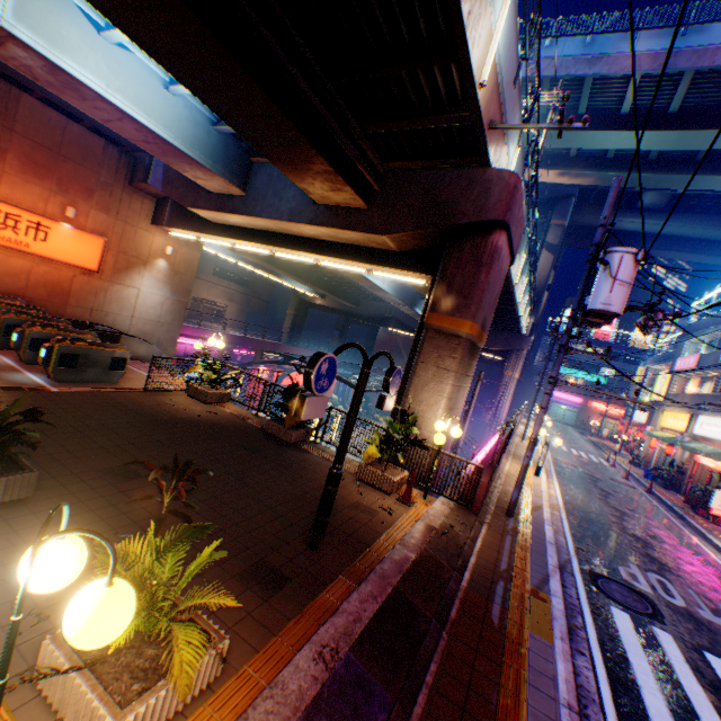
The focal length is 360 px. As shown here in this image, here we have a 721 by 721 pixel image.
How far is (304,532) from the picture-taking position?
6.30 m

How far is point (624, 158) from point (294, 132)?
33931mm

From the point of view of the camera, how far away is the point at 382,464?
984 centimetres

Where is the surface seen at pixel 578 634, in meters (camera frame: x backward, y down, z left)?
(-6.32, 4.81, -3.82)

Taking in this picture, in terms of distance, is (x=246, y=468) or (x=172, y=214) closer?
(x=246, y=468)

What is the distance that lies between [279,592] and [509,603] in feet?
13.6

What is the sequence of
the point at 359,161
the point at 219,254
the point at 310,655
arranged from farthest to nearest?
the point at 219,254 > the point at 359,161 > the point at 310,655

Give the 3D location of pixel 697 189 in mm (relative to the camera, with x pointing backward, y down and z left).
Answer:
(-29078, -13767, -27215)

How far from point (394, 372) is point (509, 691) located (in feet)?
15.3

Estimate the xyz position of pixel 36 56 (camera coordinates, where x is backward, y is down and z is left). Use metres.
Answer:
(-8.33, -7.01, 7.48)

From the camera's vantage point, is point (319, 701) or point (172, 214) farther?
point (172, 214)

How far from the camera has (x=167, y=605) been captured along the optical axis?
10.7 ft

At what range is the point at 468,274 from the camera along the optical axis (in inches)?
415

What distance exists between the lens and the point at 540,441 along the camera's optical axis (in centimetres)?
2956

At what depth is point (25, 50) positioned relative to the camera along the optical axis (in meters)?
8.18

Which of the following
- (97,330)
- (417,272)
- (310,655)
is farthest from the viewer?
(97,330)

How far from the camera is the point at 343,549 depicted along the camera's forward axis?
6133 millimetres

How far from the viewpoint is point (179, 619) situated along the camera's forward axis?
10.7 feet

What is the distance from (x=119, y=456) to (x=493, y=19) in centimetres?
1139

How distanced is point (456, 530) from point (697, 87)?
104 feet

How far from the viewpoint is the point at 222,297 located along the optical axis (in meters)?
54.9

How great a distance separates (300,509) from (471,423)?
7282 cm

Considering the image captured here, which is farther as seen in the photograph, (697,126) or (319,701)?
(697,126)
